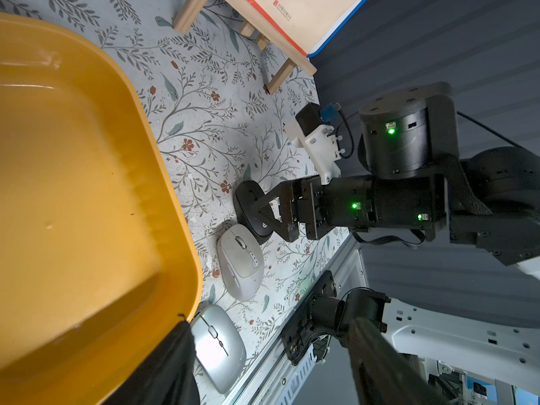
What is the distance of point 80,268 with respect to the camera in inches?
7.85

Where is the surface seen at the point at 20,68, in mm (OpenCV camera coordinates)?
(-187, -94, 168)

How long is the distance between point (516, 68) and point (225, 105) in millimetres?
515

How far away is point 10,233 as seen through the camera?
0.17 meters

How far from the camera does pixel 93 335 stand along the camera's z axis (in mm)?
202

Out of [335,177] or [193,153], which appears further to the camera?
[193,153]

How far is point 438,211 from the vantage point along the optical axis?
194mm

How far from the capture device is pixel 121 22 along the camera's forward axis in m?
0.24

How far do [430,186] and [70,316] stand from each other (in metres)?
0.32

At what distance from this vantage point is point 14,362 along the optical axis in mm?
167

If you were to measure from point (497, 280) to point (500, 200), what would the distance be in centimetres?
52.8

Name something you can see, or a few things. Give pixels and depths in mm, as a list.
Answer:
- black mouse [248,207]: 328 mm
- yellow storage box [51,192]: 189 mm

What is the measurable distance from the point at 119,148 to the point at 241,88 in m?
0.22

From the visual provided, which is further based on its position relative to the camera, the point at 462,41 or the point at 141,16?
the point at 462,41

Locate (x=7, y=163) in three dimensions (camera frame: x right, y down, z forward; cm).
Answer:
(-19.9, -2.8, 17.1)

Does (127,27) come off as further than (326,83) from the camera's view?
No

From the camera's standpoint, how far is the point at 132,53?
0.25 metres

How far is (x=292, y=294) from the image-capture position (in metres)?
0.43
